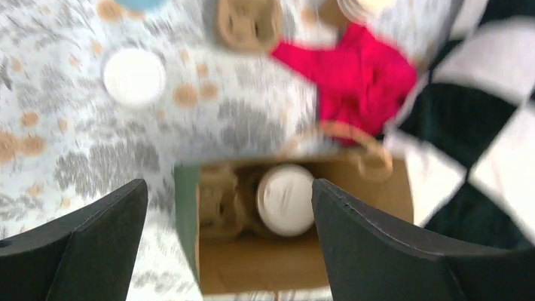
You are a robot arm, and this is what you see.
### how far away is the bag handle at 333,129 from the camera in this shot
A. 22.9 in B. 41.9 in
A.

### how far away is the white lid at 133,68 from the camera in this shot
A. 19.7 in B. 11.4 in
A.

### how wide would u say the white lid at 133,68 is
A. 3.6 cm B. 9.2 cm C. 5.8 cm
B.

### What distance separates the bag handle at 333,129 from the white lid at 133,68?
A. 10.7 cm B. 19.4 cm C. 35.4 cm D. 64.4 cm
C.

